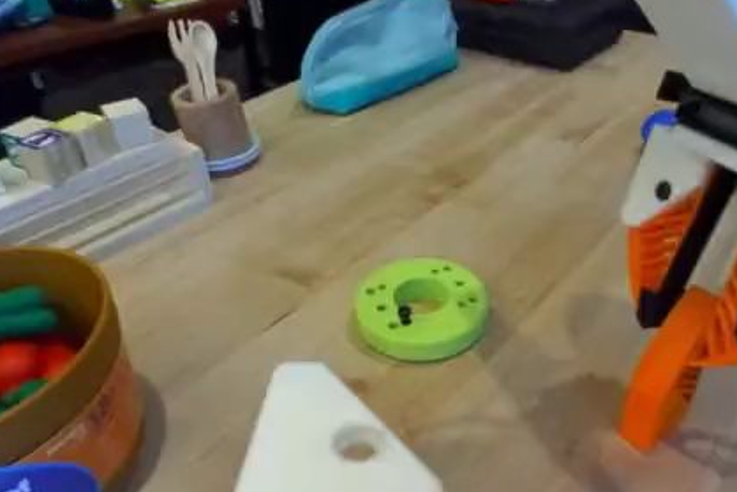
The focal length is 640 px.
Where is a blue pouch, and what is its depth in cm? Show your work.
Pixel: (381, 48)
Opposite edges: (358, 6), (393, 94)
Size in pixels = √((393 − 358)² + (94 − 6)²) = 95 px
True size ≈ 9.9 cm
Depth = focal length × true size / size in pixels = 640 × 9.9 / 95 = 66.7 cm
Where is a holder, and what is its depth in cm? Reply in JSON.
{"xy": [214, 120], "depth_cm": 57.0}
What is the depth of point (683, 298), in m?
0.324
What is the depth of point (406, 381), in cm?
39.0
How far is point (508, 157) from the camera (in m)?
0.618
